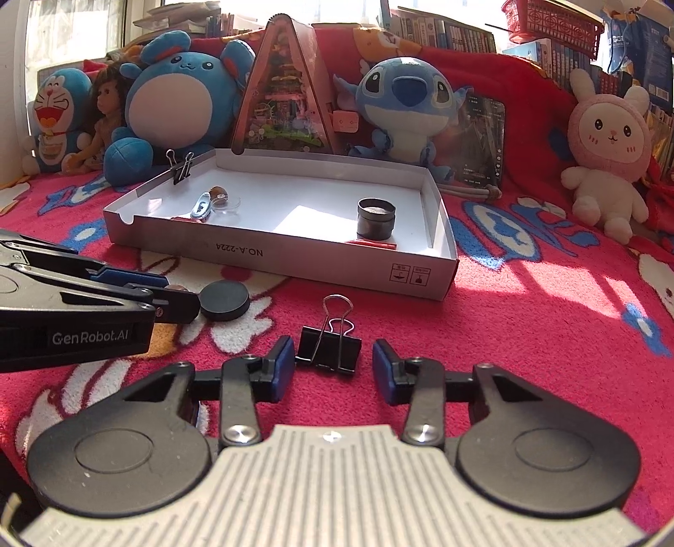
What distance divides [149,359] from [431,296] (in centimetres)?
18.5

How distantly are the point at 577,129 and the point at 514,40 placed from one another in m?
0.26

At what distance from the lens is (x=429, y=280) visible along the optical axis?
20.4 centimetres

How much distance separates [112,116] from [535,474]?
0.68m

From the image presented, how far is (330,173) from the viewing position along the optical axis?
39.9cm

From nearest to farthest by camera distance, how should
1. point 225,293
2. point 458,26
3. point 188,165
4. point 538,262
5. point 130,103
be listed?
1. point 225,293
2. point 538,262
3. point 188,165
4. point 130,103
5. point 458,26

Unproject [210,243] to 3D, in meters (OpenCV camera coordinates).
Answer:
(-0.090, -0.019, 0.219)

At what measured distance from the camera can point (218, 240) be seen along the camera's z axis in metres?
0.22

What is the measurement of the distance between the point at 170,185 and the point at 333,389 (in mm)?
304

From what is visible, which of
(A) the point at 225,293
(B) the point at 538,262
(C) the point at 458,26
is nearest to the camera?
(A) the point at 225,293

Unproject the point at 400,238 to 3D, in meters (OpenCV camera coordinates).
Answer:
(0.061, -0.027, 0.281)

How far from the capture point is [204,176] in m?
0.39

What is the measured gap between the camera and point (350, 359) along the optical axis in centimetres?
16.0

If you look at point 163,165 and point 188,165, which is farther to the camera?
point 163,165

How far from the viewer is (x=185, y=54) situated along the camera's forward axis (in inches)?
15.17

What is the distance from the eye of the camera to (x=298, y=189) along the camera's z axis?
362 mm

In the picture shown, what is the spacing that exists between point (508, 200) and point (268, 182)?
34.2 cm

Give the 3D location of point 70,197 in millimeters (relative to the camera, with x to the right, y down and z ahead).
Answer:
(-388, -105, 335)

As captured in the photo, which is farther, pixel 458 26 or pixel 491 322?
pixel 458 26

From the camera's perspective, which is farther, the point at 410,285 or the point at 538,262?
the point at 538,262

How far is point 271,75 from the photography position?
1.328 ft

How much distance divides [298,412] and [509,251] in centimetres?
25.1

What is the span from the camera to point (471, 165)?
45.6 centimetres
